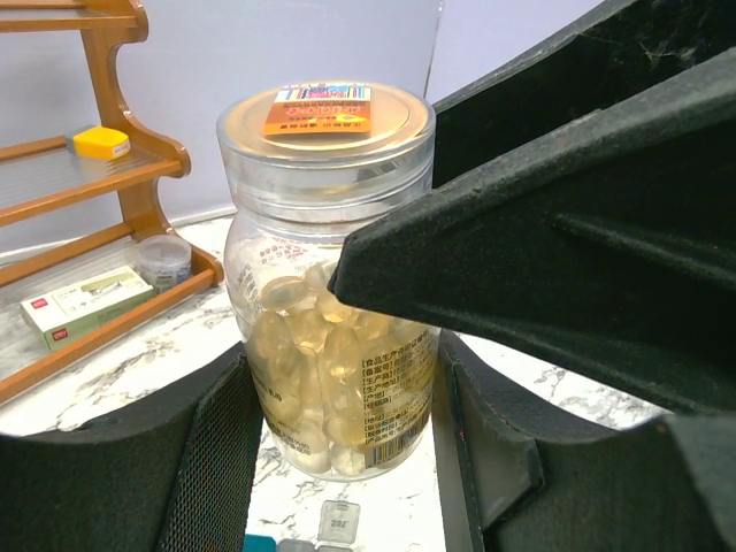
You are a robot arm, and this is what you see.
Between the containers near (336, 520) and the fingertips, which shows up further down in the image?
The containers near (336, 520).
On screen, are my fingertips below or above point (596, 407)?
Above.
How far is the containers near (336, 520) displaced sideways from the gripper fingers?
Left 19 mm.
